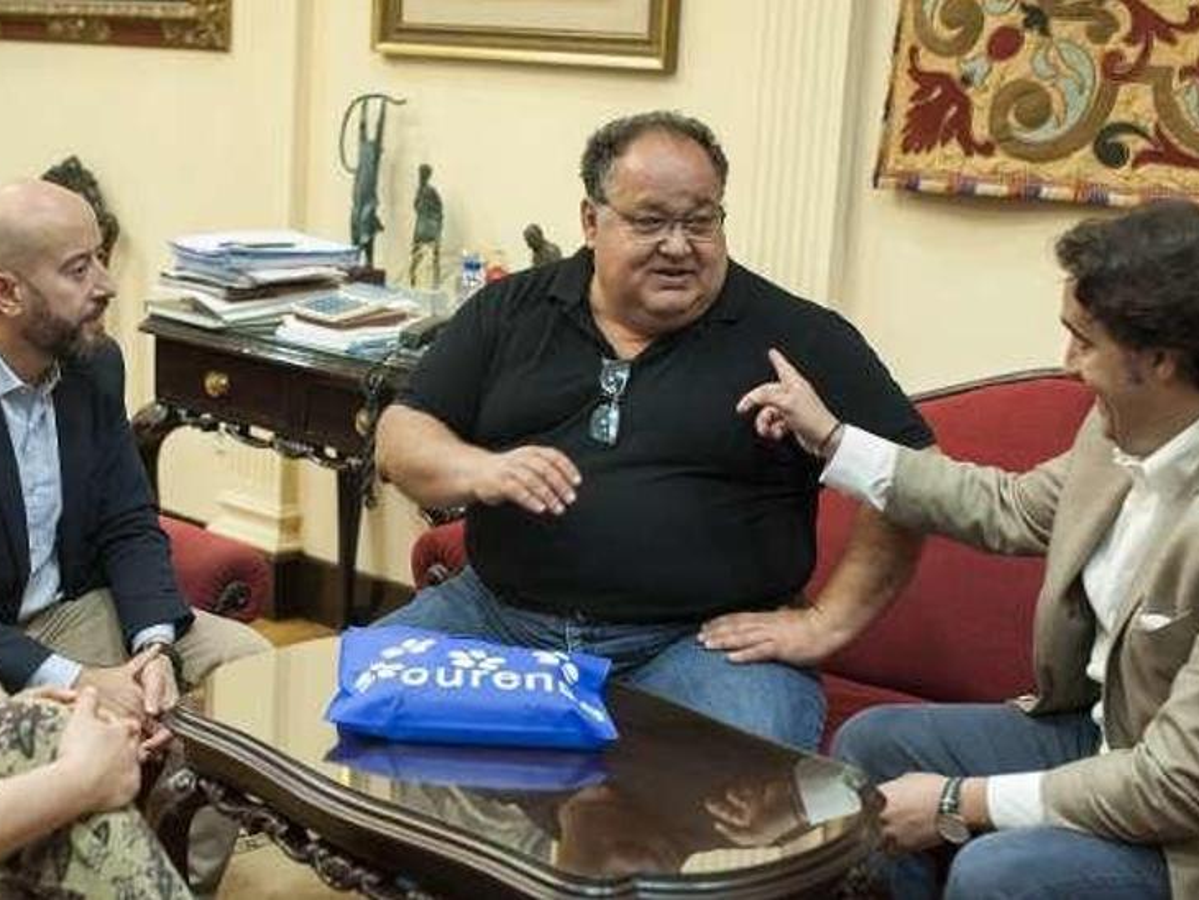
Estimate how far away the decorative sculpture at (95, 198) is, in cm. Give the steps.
Endpoints: (49, 167), (114, 254)
Actual size ≈ 25.3 cm
Size in the image = √((114 − 49)² + (254 − 167)²) = 109 px
Focal length ≈ 2130 px
Distance = focal length × actual size / size in the image = 2130 × 25.3 / 109 = 494.4 cm
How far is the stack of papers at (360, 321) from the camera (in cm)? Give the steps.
Endpoints: (272, 335), (429, 310)
Actual size ≈ 28.4 cm
Size in the image = √((429 − 272)² + (335 − 310)²) = 159 px
Distance = focal length × actual size / size in the image = 2130 × 28.4 / 159 = 380.5 cm
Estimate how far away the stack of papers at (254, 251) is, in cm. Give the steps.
Endpoints: (170, 250), (360, 250)
Actual size ≈ 35.5 cm
Size in the image = 360 − 170 = 190 px
Distance = focal length × actual size / size in the image = 2130 × 35.5 / 190 = 398.0 cm
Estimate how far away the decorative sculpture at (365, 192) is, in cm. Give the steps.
Endpoints: (391, 95), (364, 265)
Actual size ≈ 34.4 cm
Size in the image = √((391 − 364)² + (265 − 95)²) = 172 px
Distance = focal length × actual size / size in the image = 2130 × 34.4 / 172 = 426.0 cm
